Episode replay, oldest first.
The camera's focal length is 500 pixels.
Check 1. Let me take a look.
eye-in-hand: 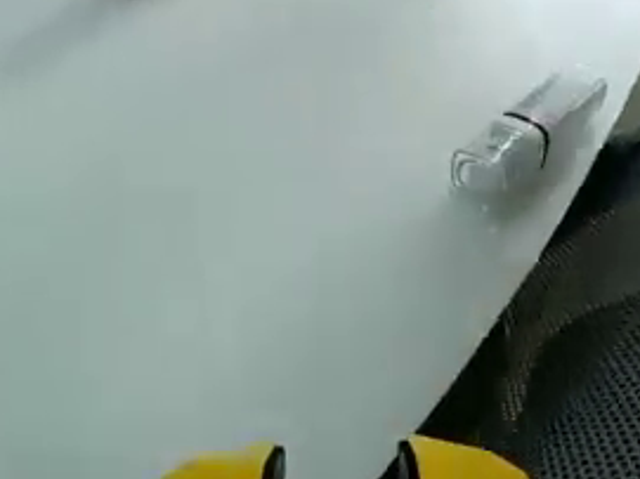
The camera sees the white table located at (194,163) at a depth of 23.3 centimetres.
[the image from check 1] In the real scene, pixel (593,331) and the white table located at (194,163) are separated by 19.4 centimetres, point to point.
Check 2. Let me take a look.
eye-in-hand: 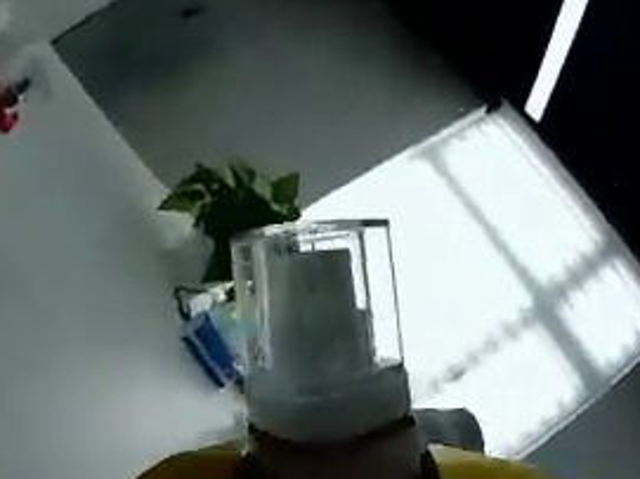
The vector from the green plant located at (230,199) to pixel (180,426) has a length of 63.7 centimetres.
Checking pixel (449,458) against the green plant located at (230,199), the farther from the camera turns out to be the green plant located at (230,199).
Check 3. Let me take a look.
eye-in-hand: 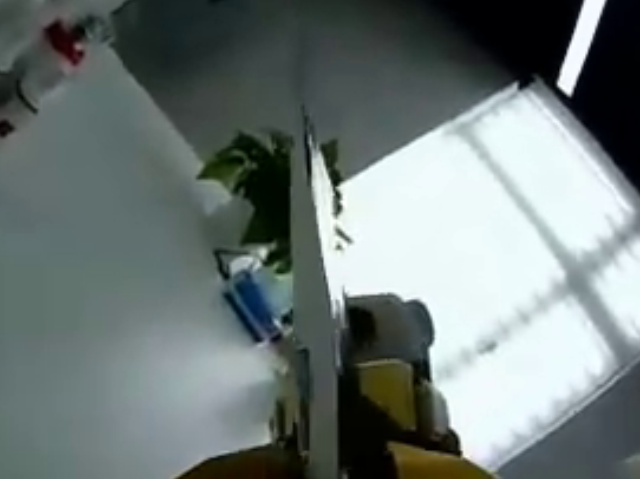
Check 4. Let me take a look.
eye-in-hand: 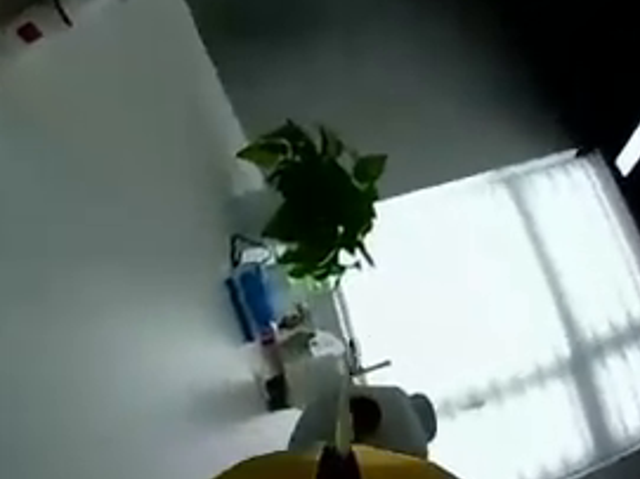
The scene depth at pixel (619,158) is 225.1 centimetres.
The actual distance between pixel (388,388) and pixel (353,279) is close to 231.0 centimetres.
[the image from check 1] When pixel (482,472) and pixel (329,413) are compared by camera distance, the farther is pixel (329,413).
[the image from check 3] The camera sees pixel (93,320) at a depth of 41.4 centimetres.
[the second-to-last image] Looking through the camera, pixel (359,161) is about 273.3 centimetres away.
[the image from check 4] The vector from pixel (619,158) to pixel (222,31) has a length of 257.5 centimetres.
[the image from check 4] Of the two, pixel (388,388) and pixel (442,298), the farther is pixel (442,298).
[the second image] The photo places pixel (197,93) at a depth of 302.1 centimetres.
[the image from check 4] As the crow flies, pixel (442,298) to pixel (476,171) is 73.8 centimetres.
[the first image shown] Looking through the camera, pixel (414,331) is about 18.8 centimetres away.
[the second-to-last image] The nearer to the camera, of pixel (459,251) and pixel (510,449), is pixel (510,449).
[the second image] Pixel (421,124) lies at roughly 292.6 centimetres from the camera.
